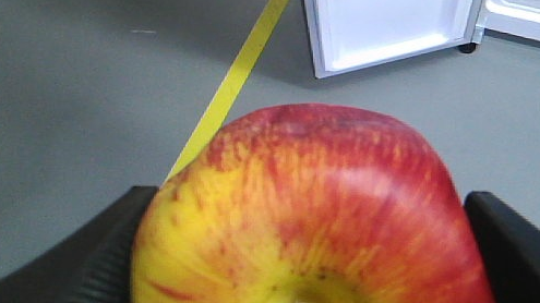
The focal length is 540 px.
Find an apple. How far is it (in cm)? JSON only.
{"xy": [310, 246], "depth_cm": 9.3}
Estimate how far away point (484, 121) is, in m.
1.241
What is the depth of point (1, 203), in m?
1.253
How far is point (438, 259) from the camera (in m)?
0.094
